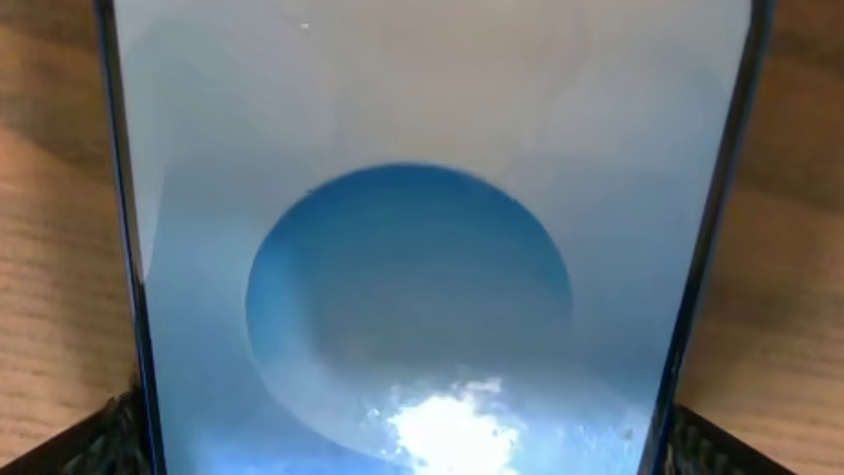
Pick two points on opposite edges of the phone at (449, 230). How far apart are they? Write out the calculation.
Real span ≈ 7.8 cm
Endpoints: (124, 230), (713, 230)
Span in the image = 713 − 124 = 589 px
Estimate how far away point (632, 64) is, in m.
0.07
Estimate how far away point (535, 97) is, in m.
0.07
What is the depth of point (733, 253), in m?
0.08
